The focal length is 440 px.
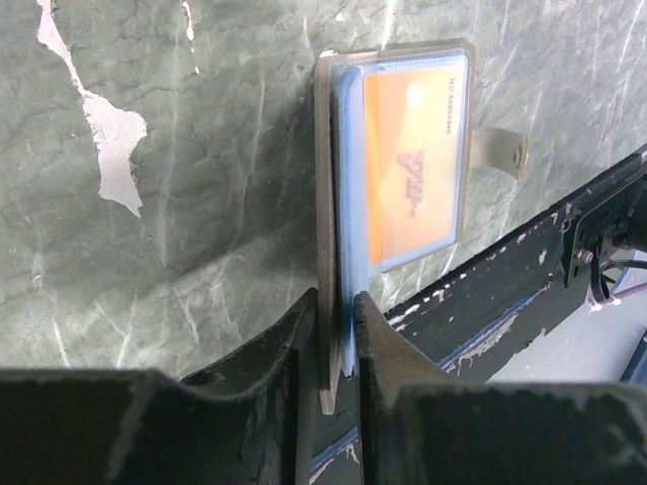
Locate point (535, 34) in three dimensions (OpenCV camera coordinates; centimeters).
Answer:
(11.5, -11.3, 22.8)

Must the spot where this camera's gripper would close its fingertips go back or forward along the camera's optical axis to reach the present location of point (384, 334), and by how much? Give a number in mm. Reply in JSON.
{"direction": "back", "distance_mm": 49}

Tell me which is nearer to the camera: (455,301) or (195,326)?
(195,326)

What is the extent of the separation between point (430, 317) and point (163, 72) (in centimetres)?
19.7

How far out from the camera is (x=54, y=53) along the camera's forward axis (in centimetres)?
12.2

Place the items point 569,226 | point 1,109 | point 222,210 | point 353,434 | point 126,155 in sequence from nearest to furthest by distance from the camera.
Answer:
point 1,109 < point 126,155 < point 222,210 < point 353,434 < point 569,226

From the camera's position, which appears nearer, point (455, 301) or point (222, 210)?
point (222, 210)

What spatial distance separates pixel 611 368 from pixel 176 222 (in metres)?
0.59

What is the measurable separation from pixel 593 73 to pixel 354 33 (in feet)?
0.66

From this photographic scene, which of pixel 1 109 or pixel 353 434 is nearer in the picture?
pixel 1 109

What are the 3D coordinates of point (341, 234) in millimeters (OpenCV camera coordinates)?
(6, -2, 140)

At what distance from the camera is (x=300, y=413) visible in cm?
9.4

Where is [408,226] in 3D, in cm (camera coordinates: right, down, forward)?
(4.3, -0.8, 21.4)

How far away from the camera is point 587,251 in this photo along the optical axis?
0.33 metres

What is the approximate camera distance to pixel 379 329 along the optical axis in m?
0.10

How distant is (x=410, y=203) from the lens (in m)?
0.21

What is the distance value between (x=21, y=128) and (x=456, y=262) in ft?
0.71

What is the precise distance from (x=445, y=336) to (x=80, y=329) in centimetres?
20.8

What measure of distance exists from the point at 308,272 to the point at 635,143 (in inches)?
12.77

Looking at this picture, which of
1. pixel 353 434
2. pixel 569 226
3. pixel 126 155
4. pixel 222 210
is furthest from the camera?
pixel 569 226

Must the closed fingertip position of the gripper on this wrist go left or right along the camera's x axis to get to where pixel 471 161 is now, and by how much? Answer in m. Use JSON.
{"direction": "right", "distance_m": 0.076}

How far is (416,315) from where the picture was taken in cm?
25.4

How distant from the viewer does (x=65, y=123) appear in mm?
129

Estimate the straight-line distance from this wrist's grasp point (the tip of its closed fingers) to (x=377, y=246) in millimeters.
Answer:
63

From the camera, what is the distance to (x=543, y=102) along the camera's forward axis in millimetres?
253

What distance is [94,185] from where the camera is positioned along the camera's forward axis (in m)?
0.14

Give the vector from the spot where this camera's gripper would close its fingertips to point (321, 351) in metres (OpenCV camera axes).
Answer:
(-0.005, 0.014, -0.018)
